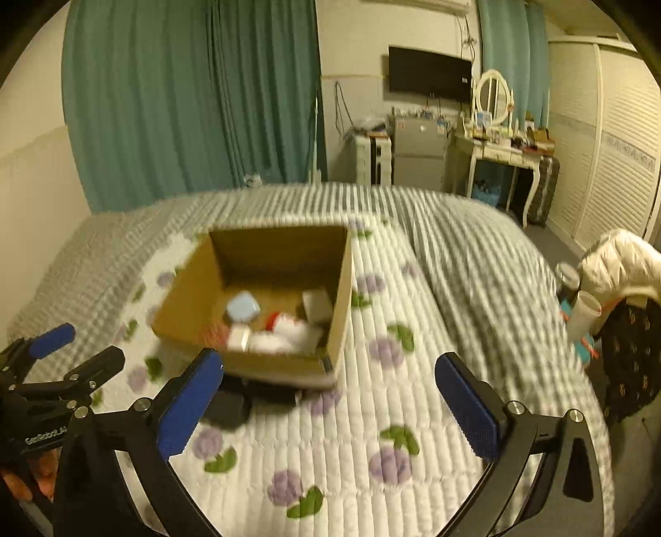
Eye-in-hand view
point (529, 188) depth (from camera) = 1.636 m
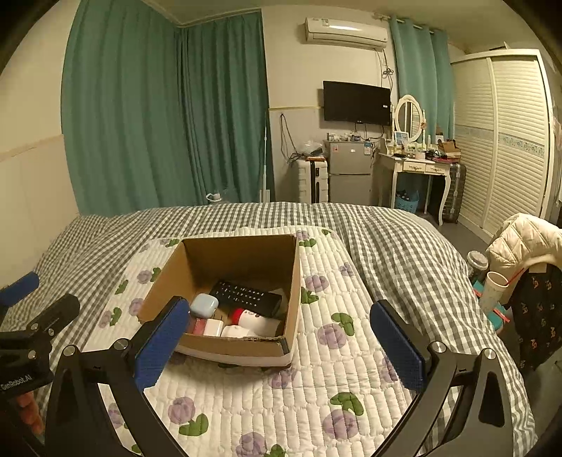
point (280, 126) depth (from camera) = 2.028 m
